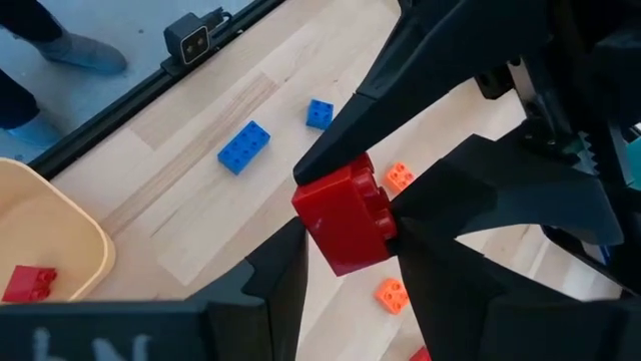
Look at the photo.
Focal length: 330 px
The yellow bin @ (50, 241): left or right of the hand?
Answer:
Looks like left.
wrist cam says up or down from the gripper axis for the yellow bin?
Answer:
Move the hand down.
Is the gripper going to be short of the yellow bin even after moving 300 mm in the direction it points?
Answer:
No
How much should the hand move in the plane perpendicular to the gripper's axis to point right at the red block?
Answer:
The offset is 1 mm to the left and 12 mm up.
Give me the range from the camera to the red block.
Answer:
About 98 mm from the camera.
